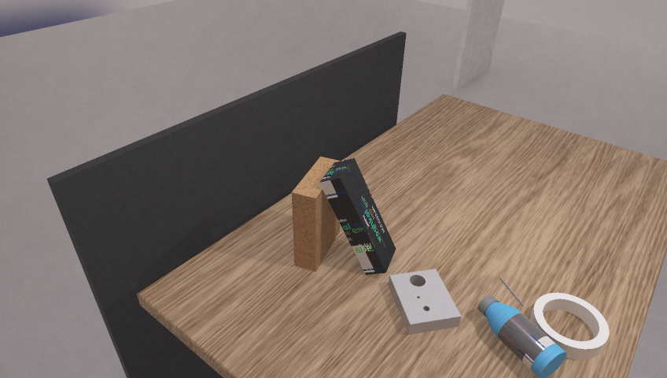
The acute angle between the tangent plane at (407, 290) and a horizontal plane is 0°.
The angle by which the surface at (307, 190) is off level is 0°.
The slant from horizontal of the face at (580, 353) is 90°.
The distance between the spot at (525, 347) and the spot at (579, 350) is 8 cm.
